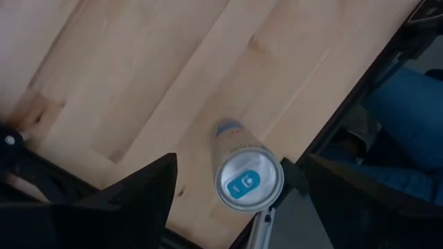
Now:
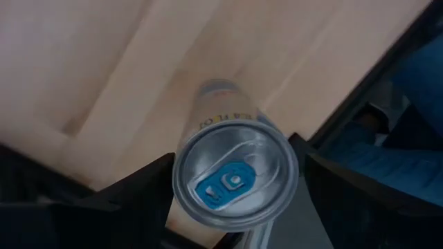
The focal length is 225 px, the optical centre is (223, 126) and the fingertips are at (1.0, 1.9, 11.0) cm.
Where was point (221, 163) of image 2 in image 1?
[241, 171]
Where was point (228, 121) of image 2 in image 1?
[245, 148]
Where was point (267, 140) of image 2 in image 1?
[266, 159]
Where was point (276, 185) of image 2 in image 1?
[273, 185]
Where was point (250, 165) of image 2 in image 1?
[257, 173]
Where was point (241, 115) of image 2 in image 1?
[252, 145]
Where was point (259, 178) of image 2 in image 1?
[262, 181]
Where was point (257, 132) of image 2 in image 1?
[261, 155]
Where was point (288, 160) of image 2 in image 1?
[278, 172]
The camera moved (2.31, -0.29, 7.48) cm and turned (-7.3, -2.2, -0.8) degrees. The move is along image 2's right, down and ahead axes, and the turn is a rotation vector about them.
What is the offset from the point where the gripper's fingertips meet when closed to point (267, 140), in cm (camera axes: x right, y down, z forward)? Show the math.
In image 1: (266, 159)
Lens distortion: small
Without the rotation = (266, 159) rotated by (7.3, 2.2, 0.8) degrees = (274, 131)
Disparity in y = 131 - 140 = -9 px, too small to triangulate
Depth by eye ≈ 9.3 cm
Right of the camera = (x - centre x) · depth / focal length = (267 - 223) · 9.3 / 225 = 1.8 cm
Down from the camera = (y - centre y) · depth / focal length = (140 - 126) · 9.3 / 225 = 0.6 cm
From the fingertips = (right, down, depth) - fingertips = (1.8, 0.6, 9.3) - (1.0, 1.9, 11.0) = (0.8, -1.3, -1.7) cm
Between the fingers? no
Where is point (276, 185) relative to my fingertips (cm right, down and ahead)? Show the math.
In image 1: (273, 185)
Lens distortion: small
Without the rotation = (273, 185) rotated by (7.3, 2.2, 0.8) degrees = (280, 156)
Disparity in y = 156 - 185 = -29 px
Pixels from centre = 156 - 126 = 30 px
Depth = (focal length · move down - pixels from centre · move ahead) / disparity = (225 · (-0.29) - 30 · 7.48) / (-29) = (-65.25 - 224.4) / (-29) = -289.65 / (-29) = 10.0 cm
Right of the camera = (x - centre x) · depth / focal length = (276 - 223) · 10.0 / 225 = 2.4 cm
Down from the camera = (y - centre y) · depth / focal length = (185 - 126) · 10.0 / 225 = 2.6 cm
From the fingertips = (right, down, depth) - fingertips = (2.4, 2.6, 10.0) - (1.0, 1.9, 11.0) = (1.4, 0.7, -1.0) cm
Between the fingers? yes
